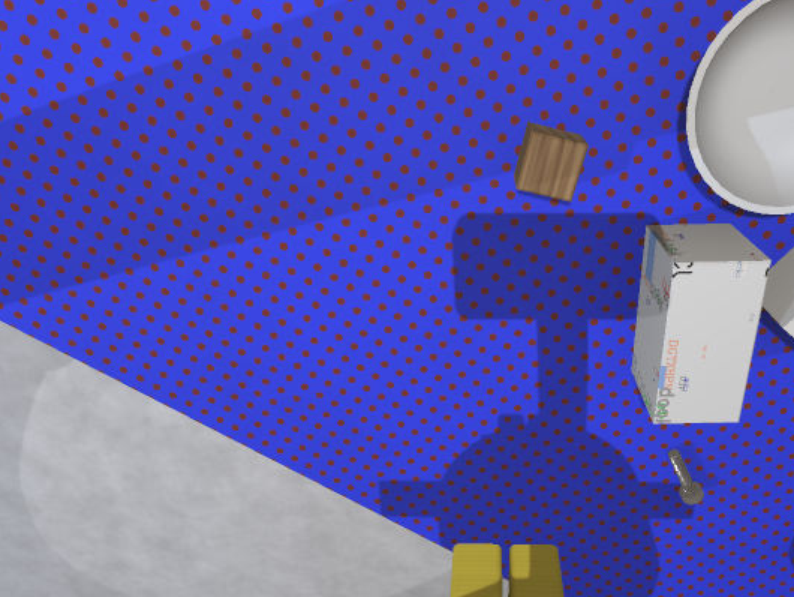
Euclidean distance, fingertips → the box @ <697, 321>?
148 millimetres
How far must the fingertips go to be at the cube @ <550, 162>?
158 millimetres
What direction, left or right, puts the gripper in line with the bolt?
right
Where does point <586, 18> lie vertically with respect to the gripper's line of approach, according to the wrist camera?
up by 104 millimetres
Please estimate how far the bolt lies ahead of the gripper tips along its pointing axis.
167 millimetres
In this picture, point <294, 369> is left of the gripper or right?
left
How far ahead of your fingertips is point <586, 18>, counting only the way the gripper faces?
168 millimetres
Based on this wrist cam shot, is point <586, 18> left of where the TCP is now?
no
